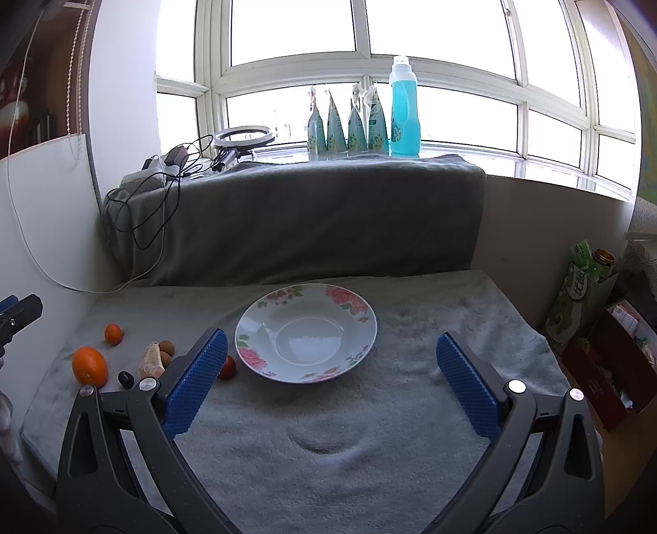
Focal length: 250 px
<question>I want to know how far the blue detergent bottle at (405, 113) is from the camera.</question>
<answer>Depth: 59cm.</answer>
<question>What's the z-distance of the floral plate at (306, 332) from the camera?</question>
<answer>About 33cm from the camera.</answer>
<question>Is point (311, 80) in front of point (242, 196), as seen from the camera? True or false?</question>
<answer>false</answer>
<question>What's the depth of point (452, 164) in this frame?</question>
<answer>Around 39cm.</answer>
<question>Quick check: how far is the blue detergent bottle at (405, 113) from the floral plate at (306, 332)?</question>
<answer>About 61cm, straight-line.</answer>
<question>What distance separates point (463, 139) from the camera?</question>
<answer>Roughly 104cm.</answer>
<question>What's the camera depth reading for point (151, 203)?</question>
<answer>Point (151, 203) sits about 40cm away.</answer>
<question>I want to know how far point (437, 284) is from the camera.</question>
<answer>About 40cm from the camera.</answer>
